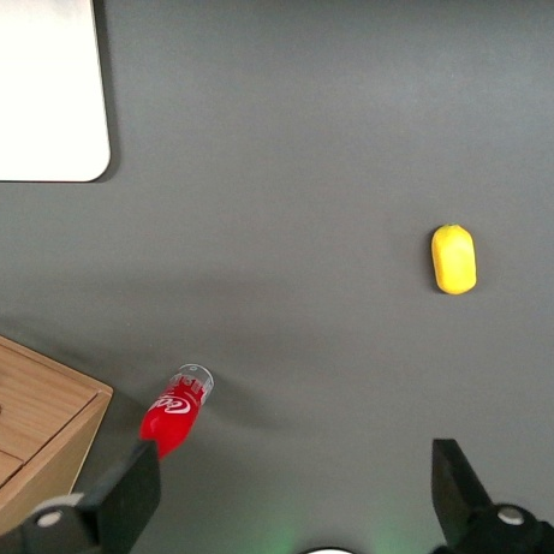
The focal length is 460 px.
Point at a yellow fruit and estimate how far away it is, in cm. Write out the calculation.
Location: (451, 243)
Edges: (449, 225), (459, 293)
Size in the image = √((459 - 449)² + (293 - 225)²) = 69 px
Real size ≈ 7.8 cm
Distance = focal length × real size / size in the image = 460 × 7.8 / 69 = 52.0 cm
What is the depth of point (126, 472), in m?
0.118
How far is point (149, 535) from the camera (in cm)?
69.8
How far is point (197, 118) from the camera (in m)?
0.520
